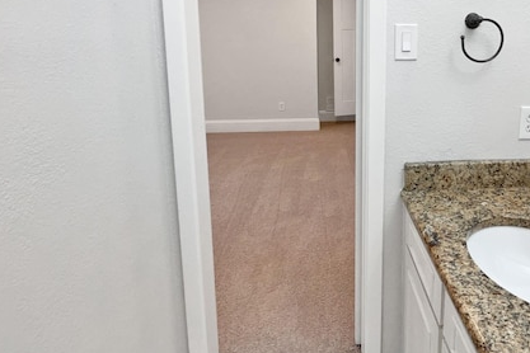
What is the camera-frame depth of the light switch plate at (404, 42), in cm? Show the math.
Opposite edges: (406, 23), (406, 60)
Real span parallel to the image plane: about 12.2 cm
Span in the image = 60 - 23 = 37 px
Focal length: about 490 px
Distance = focal length * real span / span in the image = 490 * 12.2 / 37 = 161.6 cm
